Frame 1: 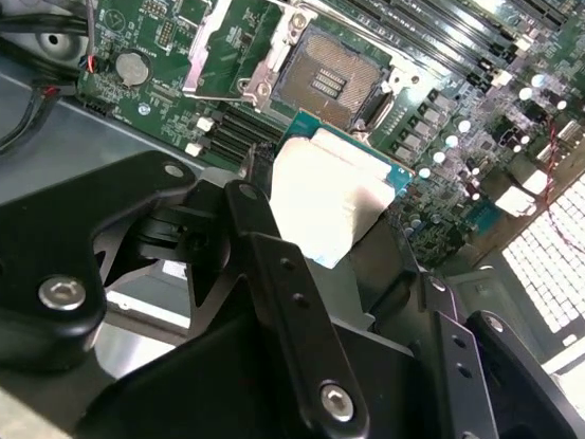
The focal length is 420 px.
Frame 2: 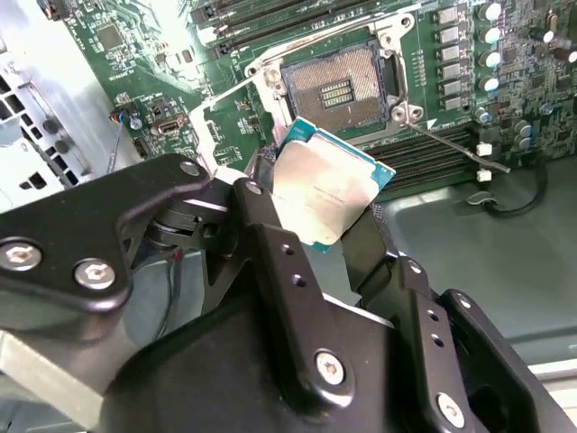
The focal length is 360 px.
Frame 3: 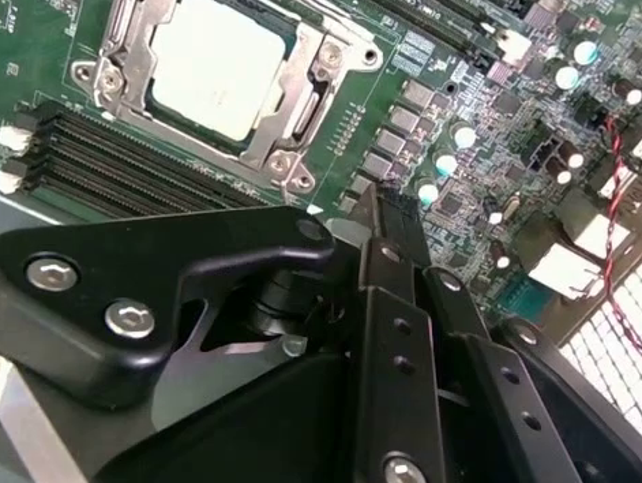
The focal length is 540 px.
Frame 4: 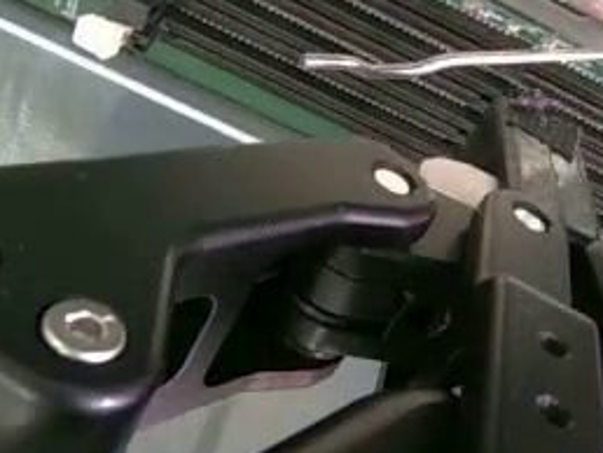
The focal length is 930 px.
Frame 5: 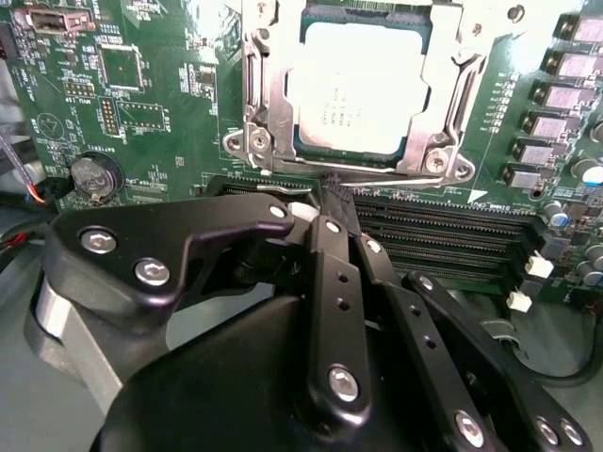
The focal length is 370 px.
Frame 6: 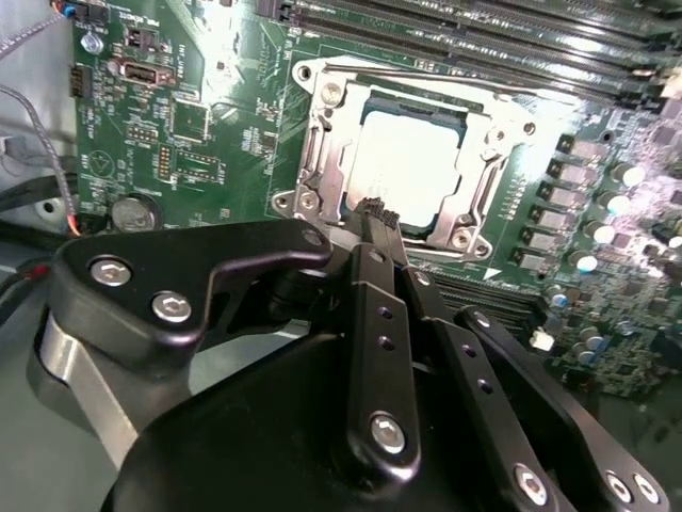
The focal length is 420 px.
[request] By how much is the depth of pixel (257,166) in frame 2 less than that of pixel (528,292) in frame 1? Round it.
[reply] 13 cm
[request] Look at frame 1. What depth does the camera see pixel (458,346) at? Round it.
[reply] roughly 10 cm
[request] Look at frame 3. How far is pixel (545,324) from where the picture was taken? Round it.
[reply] roughly 22 cm
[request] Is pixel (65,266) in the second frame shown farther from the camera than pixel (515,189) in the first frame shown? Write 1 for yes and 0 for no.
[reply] 0
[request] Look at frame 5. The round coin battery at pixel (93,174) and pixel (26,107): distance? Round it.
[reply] roughly 4 cm
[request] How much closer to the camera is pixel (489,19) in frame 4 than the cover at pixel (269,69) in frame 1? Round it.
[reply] 7 cm
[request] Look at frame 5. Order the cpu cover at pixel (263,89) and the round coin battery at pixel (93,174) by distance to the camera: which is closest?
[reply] the cpu cover
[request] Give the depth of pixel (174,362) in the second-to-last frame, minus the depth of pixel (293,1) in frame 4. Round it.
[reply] -13 cm
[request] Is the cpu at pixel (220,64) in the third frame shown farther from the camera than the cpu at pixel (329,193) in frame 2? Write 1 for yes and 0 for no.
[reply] 1
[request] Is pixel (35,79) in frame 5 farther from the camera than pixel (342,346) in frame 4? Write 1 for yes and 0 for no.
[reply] 1
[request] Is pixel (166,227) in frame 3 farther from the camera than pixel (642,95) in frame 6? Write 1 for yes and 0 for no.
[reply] 0
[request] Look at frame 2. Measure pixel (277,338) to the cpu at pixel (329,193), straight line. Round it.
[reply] roughly 9 cm
